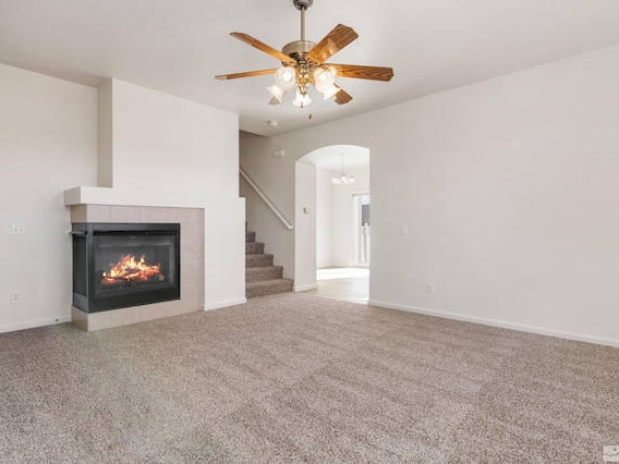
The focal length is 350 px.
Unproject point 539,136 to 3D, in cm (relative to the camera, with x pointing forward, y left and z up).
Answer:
(346, -234, 97)

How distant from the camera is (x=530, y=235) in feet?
11.6

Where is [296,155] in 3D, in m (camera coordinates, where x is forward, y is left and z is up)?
(5.91, 0.21, 1.30)

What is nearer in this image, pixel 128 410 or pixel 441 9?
pixel 128 410

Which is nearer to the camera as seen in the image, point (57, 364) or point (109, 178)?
point (57, 364)

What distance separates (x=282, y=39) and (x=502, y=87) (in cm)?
242

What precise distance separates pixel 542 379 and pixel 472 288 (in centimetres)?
158

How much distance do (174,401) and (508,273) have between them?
11.1 ft

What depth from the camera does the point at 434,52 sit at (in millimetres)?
3229

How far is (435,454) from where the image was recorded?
166cm

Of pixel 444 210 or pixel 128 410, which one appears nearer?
pixel 128 410

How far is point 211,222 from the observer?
476cm

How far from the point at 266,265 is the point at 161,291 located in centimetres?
226

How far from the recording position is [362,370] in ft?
8.59

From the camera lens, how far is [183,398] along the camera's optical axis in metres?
2.24

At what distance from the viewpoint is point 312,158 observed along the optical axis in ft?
19.6

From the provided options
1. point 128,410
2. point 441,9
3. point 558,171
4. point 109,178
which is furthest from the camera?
point 109,178

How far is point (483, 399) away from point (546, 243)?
2044 mm

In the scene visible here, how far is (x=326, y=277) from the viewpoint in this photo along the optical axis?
25.3 feet

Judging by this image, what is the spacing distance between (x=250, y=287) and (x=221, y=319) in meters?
1.29

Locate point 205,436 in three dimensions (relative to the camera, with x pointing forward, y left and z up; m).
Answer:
(1.83, 0.54, -1.06)

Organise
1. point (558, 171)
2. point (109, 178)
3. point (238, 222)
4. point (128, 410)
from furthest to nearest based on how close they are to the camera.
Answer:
point (238, 222)
point (109, 178)
point (558, 171)
point (128, 410)

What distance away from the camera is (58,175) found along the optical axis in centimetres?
401
